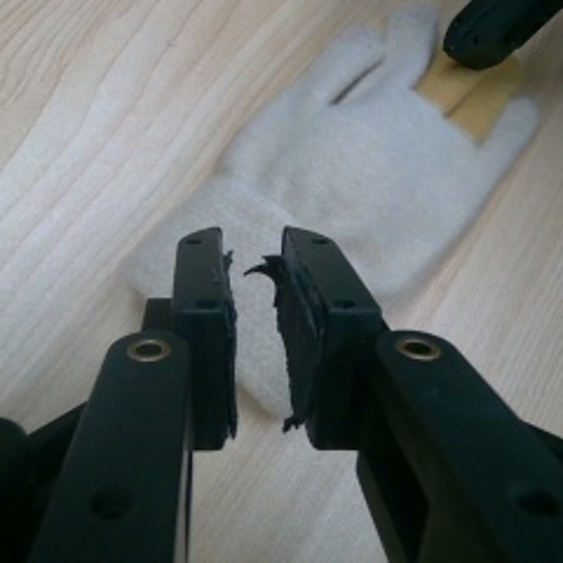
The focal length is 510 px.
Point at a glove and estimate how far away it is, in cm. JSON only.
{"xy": [355, 177], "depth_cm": 20.2}
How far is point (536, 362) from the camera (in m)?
0.188
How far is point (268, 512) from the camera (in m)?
0.157
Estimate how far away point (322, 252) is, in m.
0.100
